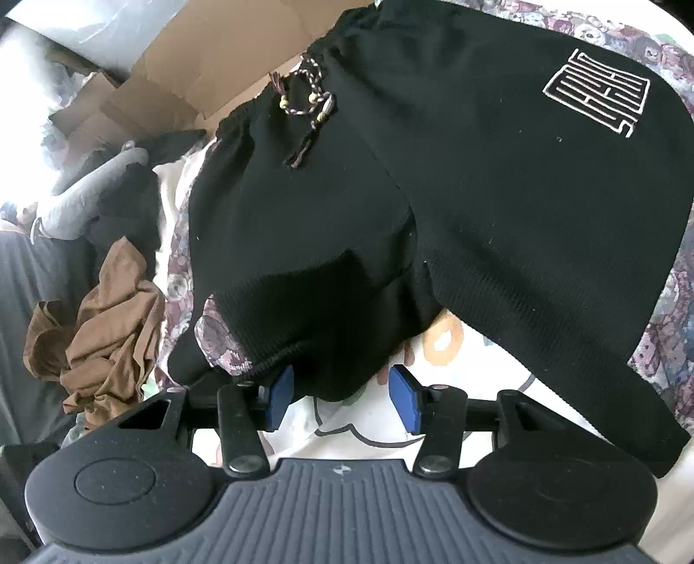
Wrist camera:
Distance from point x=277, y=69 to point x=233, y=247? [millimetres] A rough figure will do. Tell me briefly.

The actual distance between point x=233, y=247 and point x=277, y=69 is close to 392 millimetres.

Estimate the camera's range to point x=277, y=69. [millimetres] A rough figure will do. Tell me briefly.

The distance between the lens and point x=277, y=69 is 470 millimetres.

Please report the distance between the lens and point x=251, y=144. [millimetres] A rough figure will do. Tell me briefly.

From where the picture was taken, point x=251, y=144 is about 352 millimetres away.

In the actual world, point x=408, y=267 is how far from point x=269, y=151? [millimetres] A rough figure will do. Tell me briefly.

The direct distance between point x=408, y=267 and point x=269, y=151 works out to 210 millimetres.

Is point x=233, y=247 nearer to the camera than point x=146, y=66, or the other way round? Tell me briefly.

Of point x=146, y=66 and point x=233, y=247, nearest the camera position is point x=233, y=247.

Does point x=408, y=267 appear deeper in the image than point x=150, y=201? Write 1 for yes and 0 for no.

0

